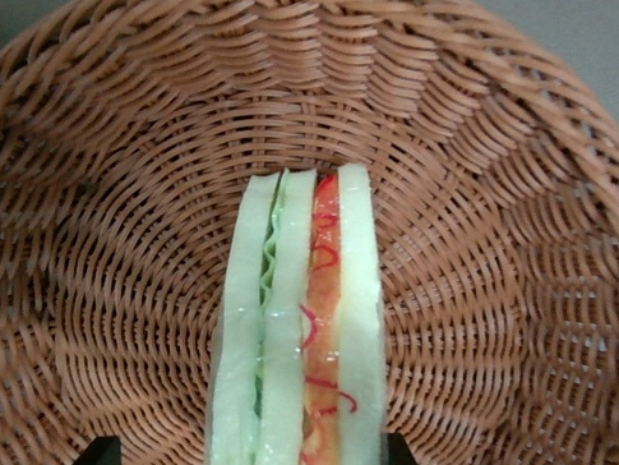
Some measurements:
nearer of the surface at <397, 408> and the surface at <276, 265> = the surface at <276, 265>
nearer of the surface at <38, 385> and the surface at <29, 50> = the surface at <29, 50>
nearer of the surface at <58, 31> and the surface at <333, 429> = the surface at <333, 429>
